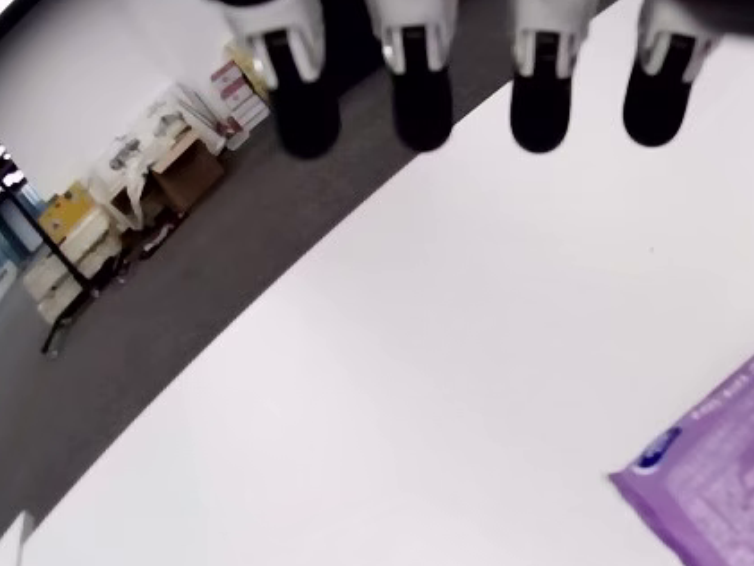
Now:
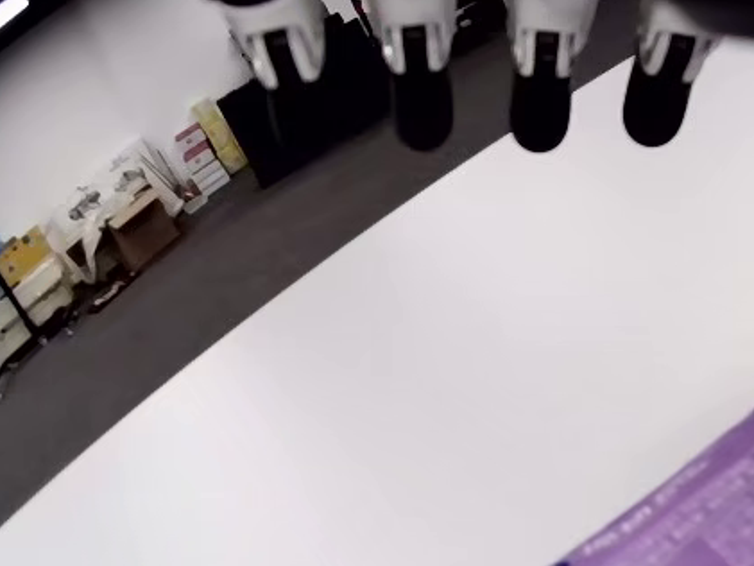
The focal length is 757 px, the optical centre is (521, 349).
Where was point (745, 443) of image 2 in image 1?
out of view
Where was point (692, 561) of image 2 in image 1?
out of view
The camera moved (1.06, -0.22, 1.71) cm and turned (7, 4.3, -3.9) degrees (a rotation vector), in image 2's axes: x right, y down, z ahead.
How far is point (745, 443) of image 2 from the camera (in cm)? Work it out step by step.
In image 1: out of view, so can't triangulate
Depth ≈ 12.9 cm
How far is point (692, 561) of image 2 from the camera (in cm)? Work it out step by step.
In image 1: out of view, so can't triangulate
Depth ≈ 11.4 cm
